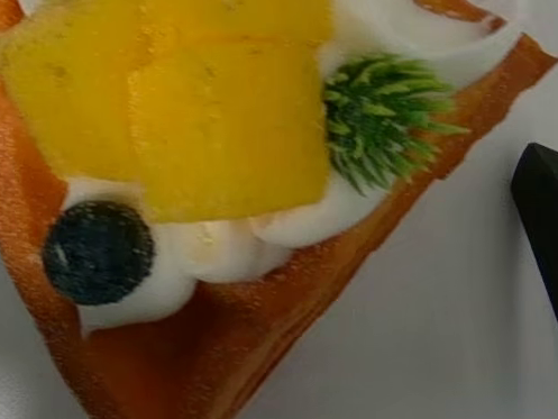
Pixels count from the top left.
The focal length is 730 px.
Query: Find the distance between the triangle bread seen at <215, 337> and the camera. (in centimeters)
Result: 11.3
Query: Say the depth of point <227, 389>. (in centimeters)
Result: 11.6
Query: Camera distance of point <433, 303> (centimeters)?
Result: 14.2
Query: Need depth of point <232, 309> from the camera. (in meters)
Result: 0.111
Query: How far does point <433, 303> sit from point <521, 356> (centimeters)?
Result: 1.9
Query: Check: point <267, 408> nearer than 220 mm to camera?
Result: Yes.
